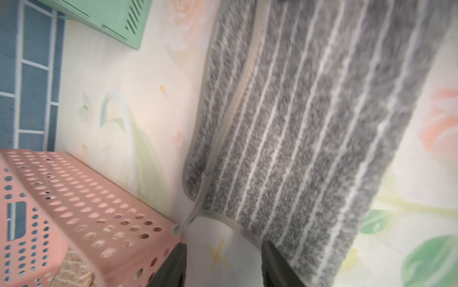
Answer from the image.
Input: How far from the tips of my gripper is the dishcloth @ (309, 124)? Use millimeters. Just the number.
Output: 89
